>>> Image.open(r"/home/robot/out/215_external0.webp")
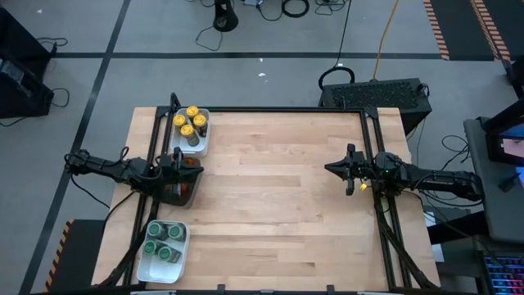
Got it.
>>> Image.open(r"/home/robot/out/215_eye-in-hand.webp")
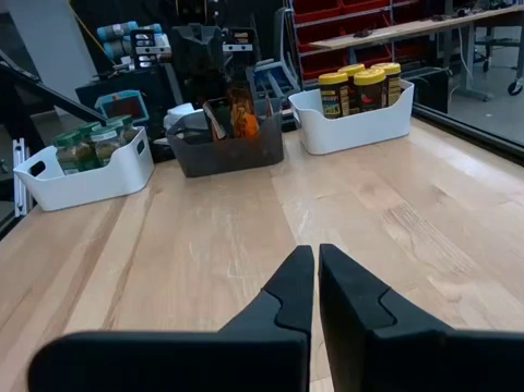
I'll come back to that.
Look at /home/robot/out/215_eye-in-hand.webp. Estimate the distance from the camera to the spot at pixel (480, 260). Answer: The z-distance from the camera to the spot at pixel (480, 260) is 300 millimetres.
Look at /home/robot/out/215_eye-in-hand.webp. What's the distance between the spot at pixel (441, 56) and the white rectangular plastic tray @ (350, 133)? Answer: The spot at pixel (441, 56) and the white rectangular plastic tray @ (350, 133) are 4084 millimetres apart.
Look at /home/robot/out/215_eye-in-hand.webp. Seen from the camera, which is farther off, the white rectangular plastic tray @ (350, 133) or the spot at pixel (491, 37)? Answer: From the camera's viewpoint, the farther of the white rectangular plastic tray @ (350, 133) and the spot at pixel (491, 37) is the spot at pixel (491, 37).
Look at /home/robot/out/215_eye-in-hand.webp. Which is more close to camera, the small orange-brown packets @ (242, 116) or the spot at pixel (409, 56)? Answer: Checking the small orange-brown packets @ (242, 116) against the spot at pixel (409, 56), the one with less depth is the small orange-brown packets @ (242, 116).
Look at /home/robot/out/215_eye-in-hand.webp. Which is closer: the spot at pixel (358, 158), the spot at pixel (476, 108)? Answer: The spot at pixel (358, 158) and the spot at pixel (476, 108) differ in depth, and the closer of them is the spot at pixel (358, 158).
